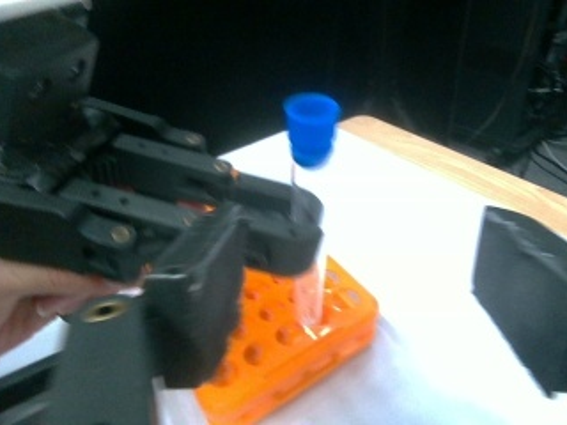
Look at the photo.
> If a person carried the blue cap at pixel (310, 108) to the orange rack at pixel (282, 356), would they be moving it farther from the camera or closer to the camera?
A. closer
B. farther
B. farther
> In the image, is the orange rack at pixel (282, 356) up or down from the blue cap at pixel (310, 108)?
A. up
B. down
B. down
> Quick one: the blue cap at pixel (310, 108) wider than 1 inch?
A. Yes
B. No
B. No
